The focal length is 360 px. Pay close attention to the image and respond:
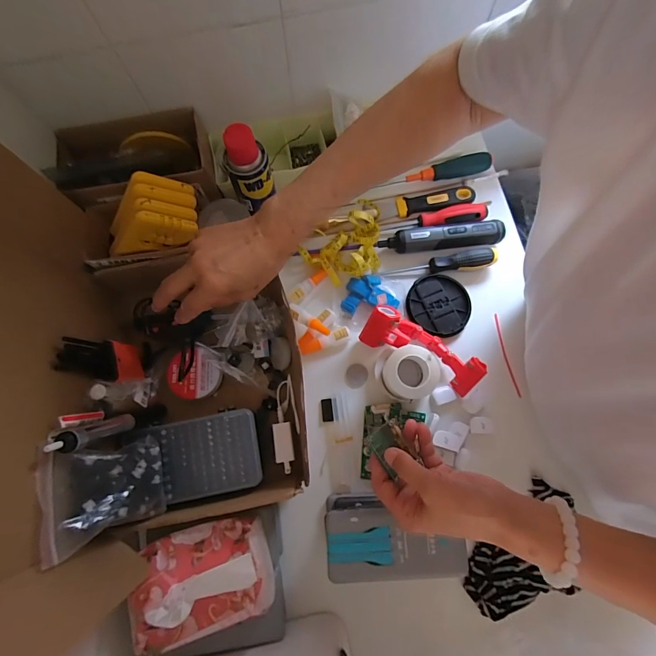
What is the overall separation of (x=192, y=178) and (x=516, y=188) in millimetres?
578

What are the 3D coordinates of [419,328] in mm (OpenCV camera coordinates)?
(125, 0, 499)

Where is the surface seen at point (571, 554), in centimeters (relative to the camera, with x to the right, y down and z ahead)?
(18.1, 16.8, 27.0)

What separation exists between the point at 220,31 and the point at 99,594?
55.0 centimetres

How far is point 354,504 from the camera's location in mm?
436

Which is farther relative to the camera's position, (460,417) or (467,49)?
(460,417)

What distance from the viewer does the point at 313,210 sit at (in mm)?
330

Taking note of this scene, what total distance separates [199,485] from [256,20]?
1.704ft

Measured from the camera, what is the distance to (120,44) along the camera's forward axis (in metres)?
0.38

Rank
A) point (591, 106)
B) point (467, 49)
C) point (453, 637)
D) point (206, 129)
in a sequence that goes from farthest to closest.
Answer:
point (206, 129)
point (453, 637)
point (467, 49)
point (591, 106)

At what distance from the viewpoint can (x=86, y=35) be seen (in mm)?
368

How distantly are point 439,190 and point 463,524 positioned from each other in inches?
18.18

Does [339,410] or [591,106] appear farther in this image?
[339,410]

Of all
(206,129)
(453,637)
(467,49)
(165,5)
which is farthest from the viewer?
(206,129)

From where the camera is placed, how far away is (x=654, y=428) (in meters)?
0.24

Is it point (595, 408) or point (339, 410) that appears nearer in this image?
point (595, 408)

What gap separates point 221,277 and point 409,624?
0.46 metres

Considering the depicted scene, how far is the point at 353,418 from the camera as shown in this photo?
48.3 cm

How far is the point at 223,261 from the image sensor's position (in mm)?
325

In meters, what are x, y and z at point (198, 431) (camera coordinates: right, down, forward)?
(-0.157, 0.126, 0.440)

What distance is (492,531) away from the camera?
0.952 ft

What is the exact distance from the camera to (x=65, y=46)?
372 millimetres

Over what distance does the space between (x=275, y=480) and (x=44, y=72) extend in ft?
1.71
